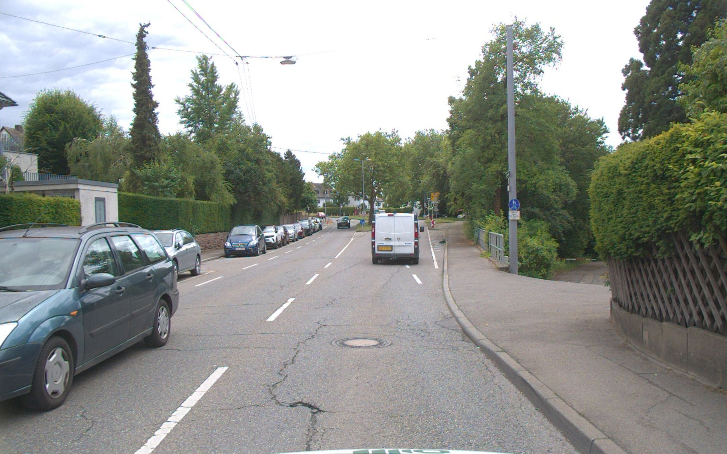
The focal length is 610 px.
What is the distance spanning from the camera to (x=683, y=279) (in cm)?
602

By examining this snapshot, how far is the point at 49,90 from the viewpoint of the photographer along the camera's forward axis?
149 feet

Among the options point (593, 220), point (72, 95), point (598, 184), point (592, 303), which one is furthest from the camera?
point (72, 95)

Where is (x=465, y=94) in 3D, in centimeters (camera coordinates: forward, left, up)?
(3738, -586, 752)

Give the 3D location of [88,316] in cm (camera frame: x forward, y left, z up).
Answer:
(579, 266, -84)

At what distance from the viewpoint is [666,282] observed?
6407 millimetres

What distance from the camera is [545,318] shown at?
30.1 ft

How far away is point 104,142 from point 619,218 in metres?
37.9

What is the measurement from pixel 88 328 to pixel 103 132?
132ft

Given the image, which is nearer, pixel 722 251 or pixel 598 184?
pixel 722 251

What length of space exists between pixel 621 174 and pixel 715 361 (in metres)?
2.20

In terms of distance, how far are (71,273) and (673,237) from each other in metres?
5.88

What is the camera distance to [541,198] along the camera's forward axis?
44722 millimetres

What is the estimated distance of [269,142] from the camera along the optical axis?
187 feet

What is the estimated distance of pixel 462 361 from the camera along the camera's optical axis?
6.79m

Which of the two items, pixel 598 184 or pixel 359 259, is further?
pixel 359 259

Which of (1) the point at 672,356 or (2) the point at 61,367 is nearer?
(2) the point at 61,367

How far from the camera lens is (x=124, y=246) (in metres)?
7.05

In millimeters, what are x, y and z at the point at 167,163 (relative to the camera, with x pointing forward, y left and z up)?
(36718, 12093, 3447)

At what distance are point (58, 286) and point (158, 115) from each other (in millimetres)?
31409

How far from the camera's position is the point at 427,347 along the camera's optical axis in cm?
744

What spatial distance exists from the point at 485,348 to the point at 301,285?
7.98m

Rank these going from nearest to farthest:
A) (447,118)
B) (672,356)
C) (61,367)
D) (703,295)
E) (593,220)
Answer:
(61,367) → (703,295) → (672,356) → (593,220) → (447,118)
